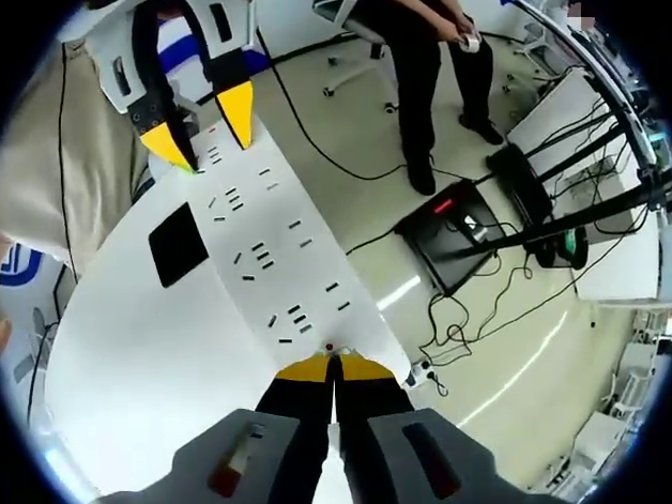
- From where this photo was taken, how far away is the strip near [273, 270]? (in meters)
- Roughly 0.125 m from the viewpoint.
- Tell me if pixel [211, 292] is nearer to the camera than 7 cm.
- no
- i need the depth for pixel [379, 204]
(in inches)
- The camera is 36.6 in from pixel [379, 204].
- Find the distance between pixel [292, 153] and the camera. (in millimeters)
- It's about 961 mm away.
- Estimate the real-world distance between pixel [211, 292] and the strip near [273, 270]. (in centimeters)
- Around 5.2 cm.
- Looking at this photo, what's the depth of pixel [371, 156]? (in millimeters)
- Estimated at 948 mm.
